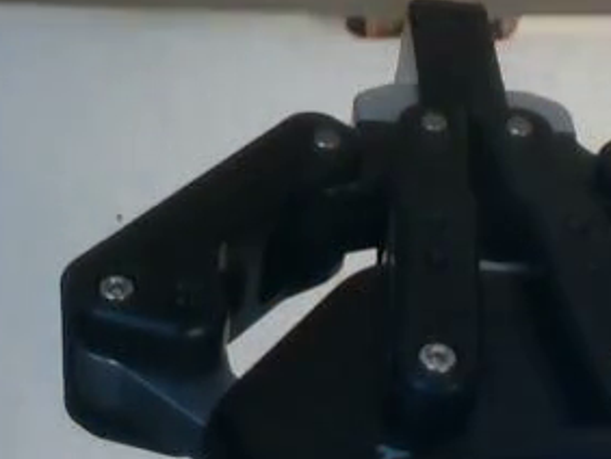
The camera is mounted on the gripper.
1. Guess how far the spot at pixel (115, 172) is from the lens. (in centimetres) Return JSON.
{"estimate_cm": 51.4}
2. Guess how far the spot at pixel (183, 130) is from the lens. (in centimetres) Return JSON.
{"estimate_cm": 50.8}
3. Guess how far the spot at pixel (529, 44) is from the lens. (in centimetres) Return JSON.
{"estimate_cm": 49.8}
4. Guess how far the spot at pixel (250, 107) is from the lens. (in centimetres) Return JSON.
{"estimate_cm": 50.5}
